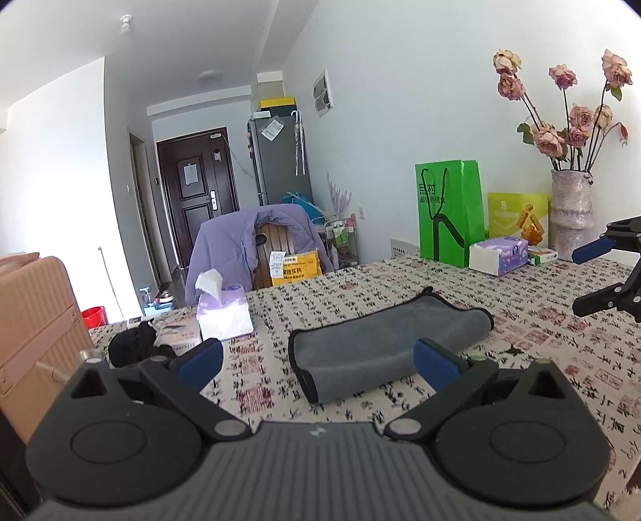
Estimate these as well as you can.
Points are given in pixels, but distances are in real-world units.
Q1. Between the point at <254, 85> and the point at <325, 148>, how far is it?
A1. 204.2 centimeters

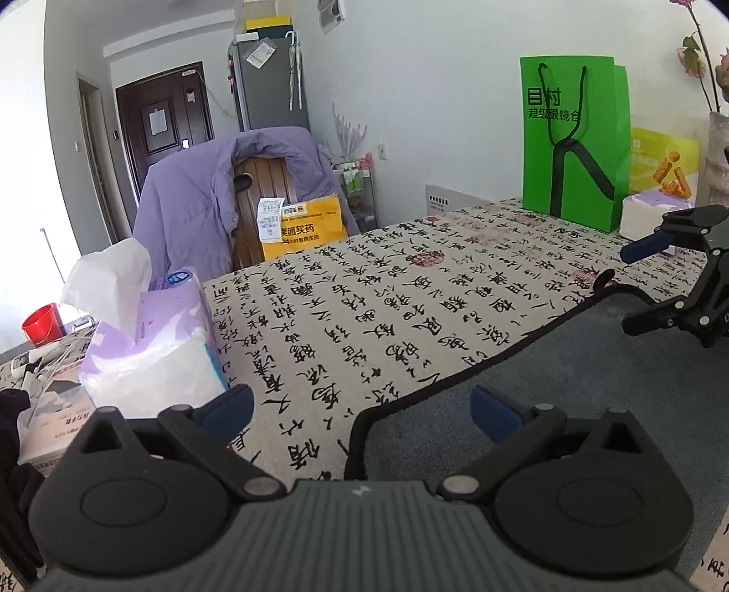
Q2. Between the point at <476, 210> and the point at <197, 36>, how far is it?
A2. 464.0 centimeters

